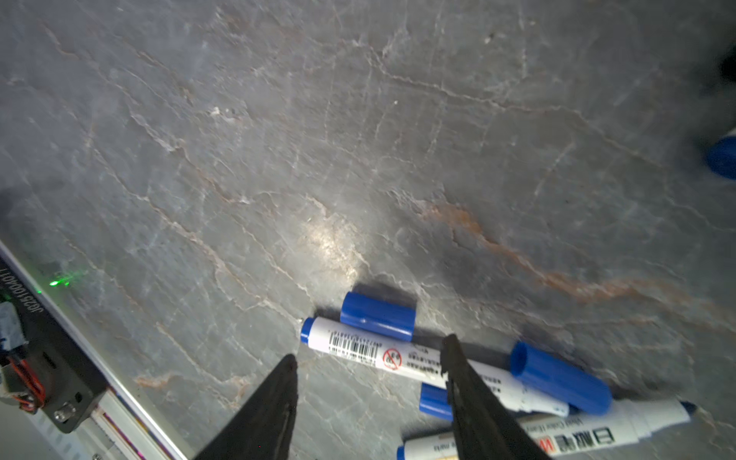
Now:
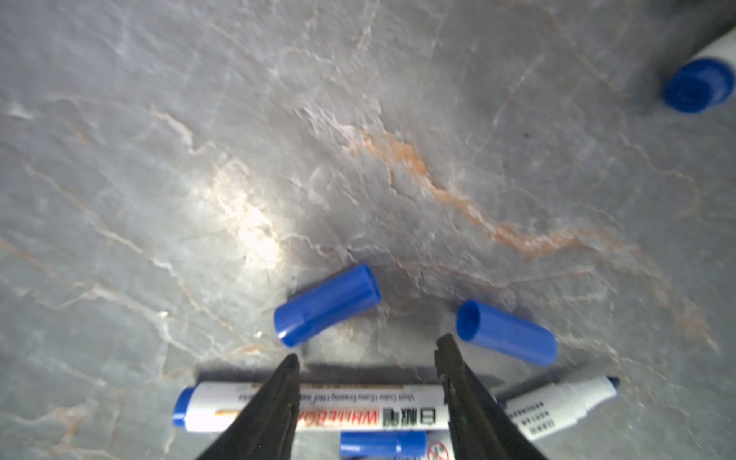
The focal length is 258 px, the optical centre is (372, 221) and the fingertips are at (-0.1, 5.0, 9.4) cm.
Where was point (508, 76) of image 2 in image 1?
[544, 159]
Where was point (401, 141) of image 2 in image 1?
[460, 209]
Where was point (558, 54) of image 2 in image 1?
[588, 140]
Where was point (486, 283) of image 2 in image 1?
[541, 322]
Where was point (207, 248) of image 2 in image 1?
[329, 279]
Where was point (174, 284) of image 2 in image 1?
[308, 301]
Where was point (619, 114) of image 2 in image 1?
[660, 181]
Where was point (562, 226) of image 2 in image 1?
[614, 276]
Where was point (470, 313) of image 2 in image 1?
[519, 353]
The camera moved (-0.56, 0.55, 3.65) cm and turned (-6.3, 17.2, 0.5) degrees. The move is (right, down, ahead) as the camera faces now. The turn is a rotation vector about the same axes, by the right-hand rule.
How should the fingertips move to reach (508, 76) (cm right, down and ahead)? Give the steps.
In image 1: (544, 159)
Lens distortion: small
With the camera's turn undone = (544, 159) rotated by (6.3, -17.2, -0.5) degrees = (451, 138)
Shift in y = 138 - 76 = 62 px
Pixels from centre = 138 - 221 = -83 px
Depth = (focal length * move down - pixels from centre * move ahead) / shift = (258 * 0.55 - (-83) * 3.65) / 62 = (141.9 - (-302.95)) / 62 = 444.85 / 62 = 7.2 cm
Right of the camera ~ 3.8 cm
Down from the camera ~ -3.8 cm
From the fingertips = (right, down, depth) - fingertips = (3.8, -3.8, 7.2) - (-0.1, 5.0, 9.4) = (3.9, -8.8, -2.2) cm
Between the fingers? no
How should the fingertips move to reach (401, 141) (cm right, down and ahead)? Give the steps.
In image 1: (460, 209)
Lens distortion: small, but non-square pixels can throw off triangulation
Depth by eye ~ 8.0 cm
Right of the camera ~ 0.9 cm
Down from the camera ~ -2.3 cm
From the fingertips = (right, down, depth) - fingertips = (0.9, -2.3, 8.0) - (-0.1, 5.0, 9.4) = (1.0, -7.3, -1.4) cm
Between the fingers? no
